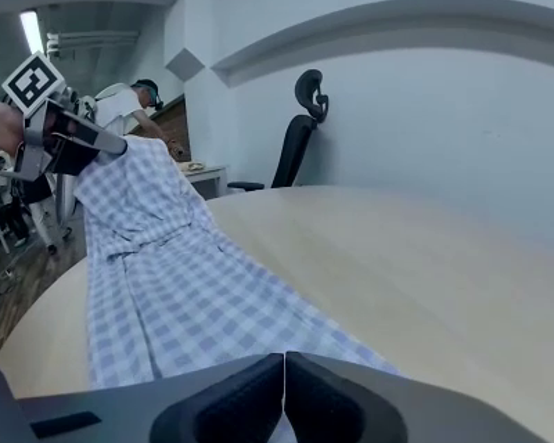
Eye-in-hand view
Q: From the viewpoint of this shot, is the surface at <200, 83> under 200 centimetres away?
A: yes
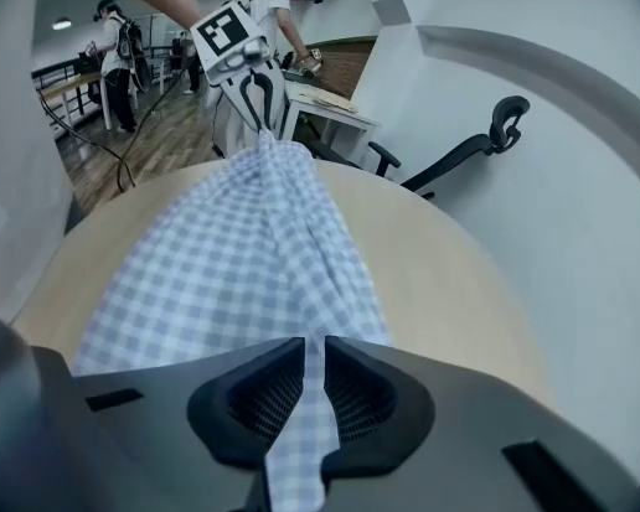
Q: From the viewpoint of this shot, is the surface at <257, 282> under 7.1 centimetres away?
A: no
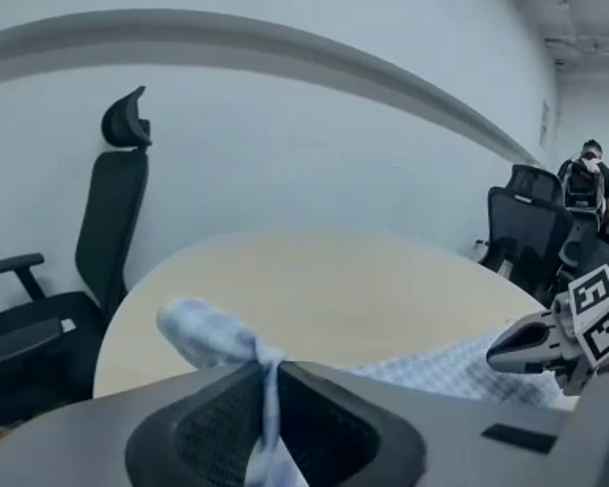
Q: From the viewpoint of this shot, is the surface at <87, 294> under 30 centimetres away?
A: no
